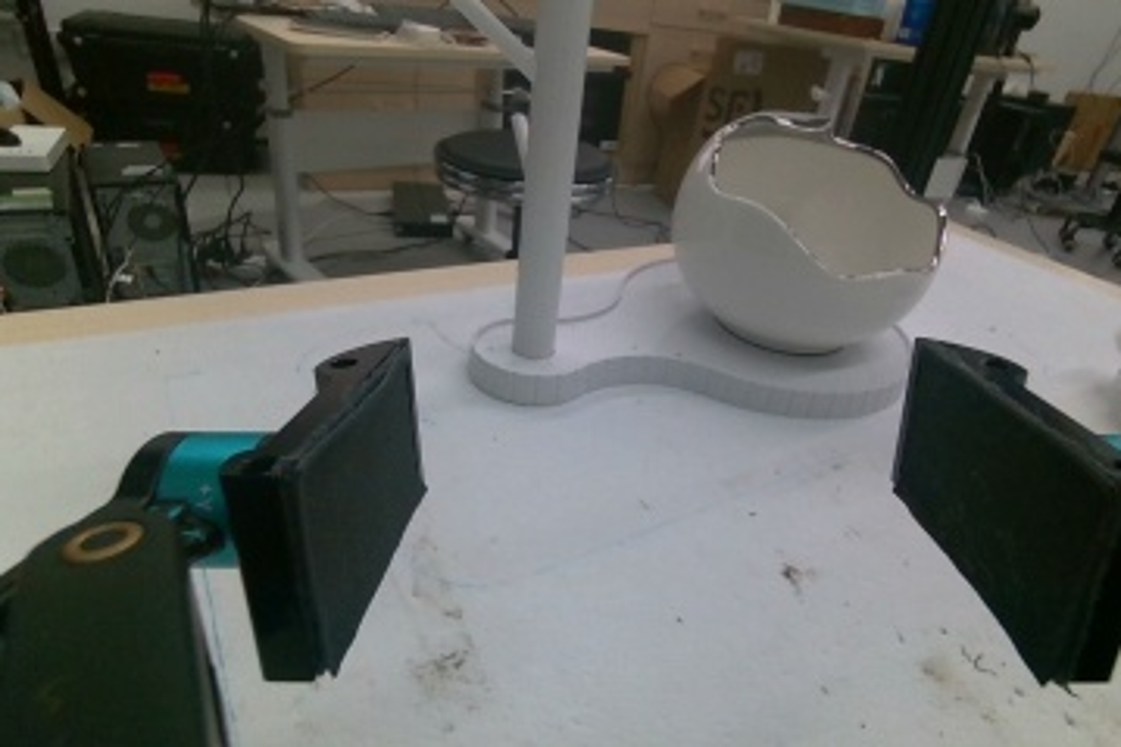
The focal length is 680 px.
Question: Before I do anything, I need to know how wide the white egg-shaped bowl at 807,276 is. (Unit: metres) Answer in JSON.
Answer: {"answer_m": 0.126}

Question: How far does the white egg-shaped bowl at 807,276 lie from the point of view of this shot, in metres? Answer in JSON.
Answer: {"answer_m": 0.303}

